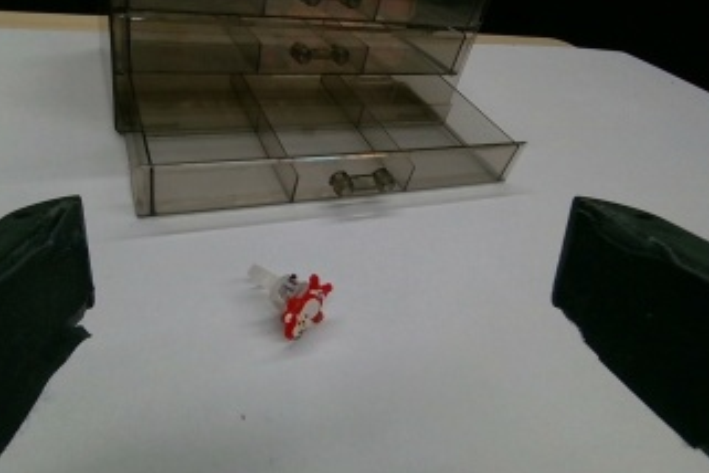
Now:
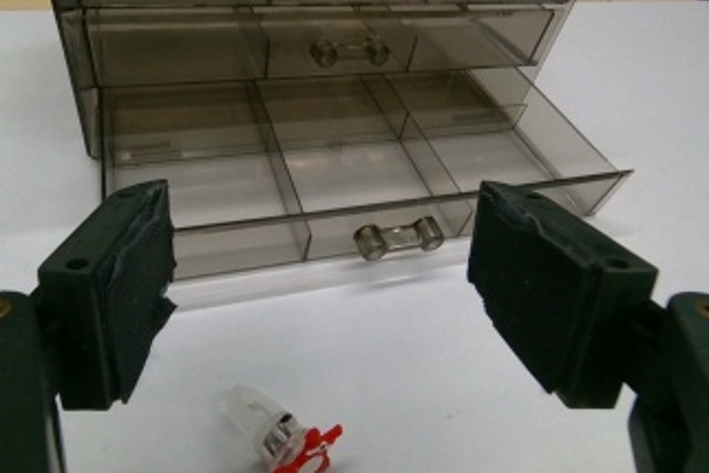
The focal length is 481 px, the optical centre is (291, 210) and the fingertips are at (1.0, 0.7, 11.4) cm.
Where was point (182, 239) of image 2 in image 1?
[195, 177]
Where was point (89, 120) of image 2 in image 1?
[121, 100]
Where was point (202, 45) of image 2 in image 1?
[212, 43]
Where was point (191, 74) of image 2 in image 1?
[202, 65]
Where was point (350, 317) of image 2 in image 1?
[328, 236]
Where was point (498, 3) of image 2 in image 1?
[425, 27]
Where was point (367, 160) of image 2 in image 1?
[333, 141]
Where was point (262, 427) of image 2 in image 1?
[276, 283]
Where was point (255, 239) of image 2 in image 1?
[252, 184]
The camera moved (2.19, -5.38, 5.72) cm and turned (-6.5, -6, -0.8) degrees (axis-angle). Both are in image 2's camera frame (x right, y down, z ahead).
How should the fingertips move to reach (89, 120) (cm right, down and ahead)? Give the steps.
Match in image 1: (121, 100)
Lens distortion: small
Without the rotation = (121, 100) rotated by (6.5, 6, 0.8) degrees = (173, 43)
Parallax in x = 173 - 89 = 84 px
Pixels from centre = 173 - 291 = -118 px
Depth = (focal length * move right - pixels from centre * move ahead) / parallax = (481 * 2.19 - (-118) * 5.72) / 84 = (1053.39 - (-674.96)) / 84 = 1728.35 / 84 = 20.6 cm
Right of the camera = (x - centre x) * depth / focal length = (89 - 291) * 20.6 / 481 = -8.7 cm
Down from the camera = (y - centre y) * depth / focal length = (120 - 210) * 20.6 / 481 = -3.9 cm
From the fingertips = (right, down, depth) - fingertips = (-8.7, -3.9, 20.6) - (1.0, 0.7, 11.4) = (-9.7, -4.6, 9.2) cm
Between the fingers? no
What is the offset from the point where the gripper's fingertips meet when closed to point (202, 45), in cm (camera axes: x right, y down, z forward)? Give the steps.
Match in image 1: (212, 43)
Lens distortion: small
Without the rotation = (212, 43) rotated by (6.5, 6, 0.8) degrees = (263, -19)
Parallax in y = -19 - 45 = -64 px
Pixels from centre = -19 - 210 = -229 px
Depth = (focal length * move down - pixels from centre * move ahead) / parallax = (481 * (-5.38) - (-229) * 5.72) / (-64) = (-2587.78 - (-1309.88)) / (-64) = -1277.9 / (-64) = 20.0 cm
Right of the camera = (x - centre x) * depth / focal length = (202 - 291) * 20.0 / 481 = -3.7 cm
Down from the camera = (y - centre y) * depth / focal length = (45 - 210) * 20.0 / 481 = -6.9 cm
From the fingertips = (right, down, depth) - fingertips = (-3.7, -6.9, 20.0) - (1.0, 0.7, 11.4) = (-4.7, -7.6, 8.6) cm
Between the fingers? no
